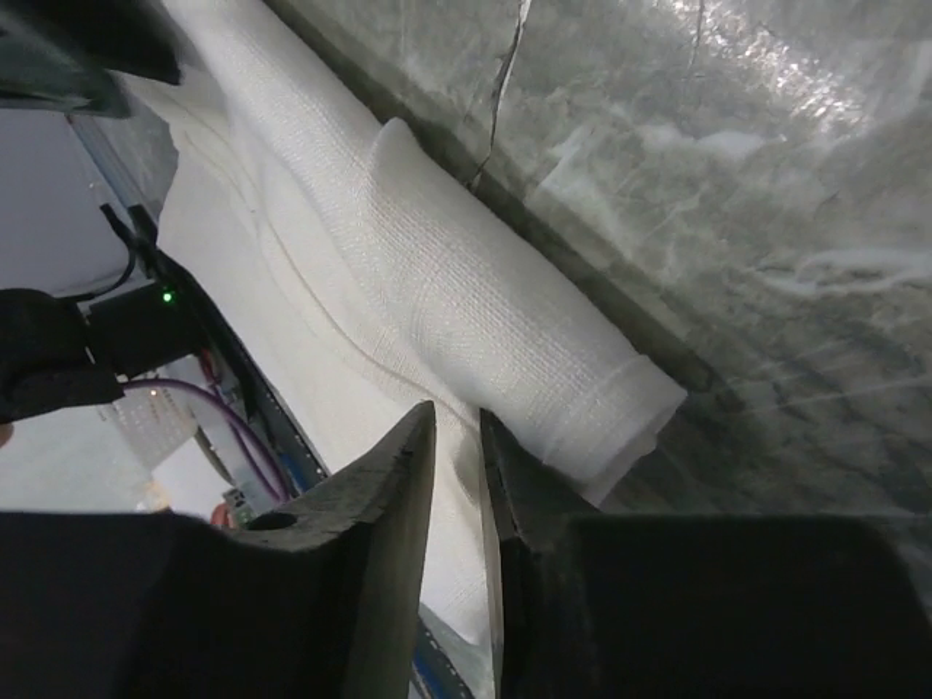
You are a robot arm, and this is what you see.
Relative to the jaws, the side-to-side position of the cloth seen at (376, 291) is 1.9 centimetres left.
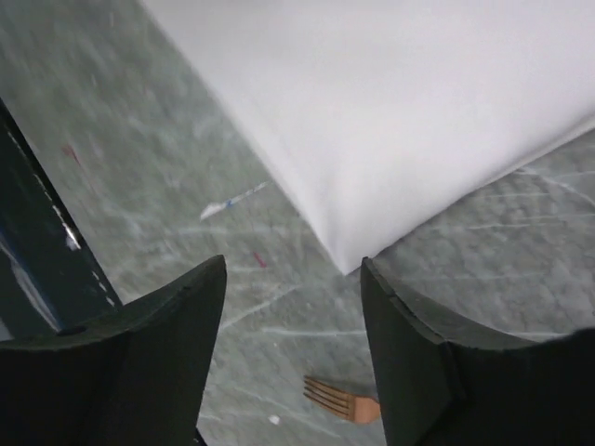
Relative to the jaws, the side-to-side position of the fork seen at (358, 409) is 4.4 centimetres right.
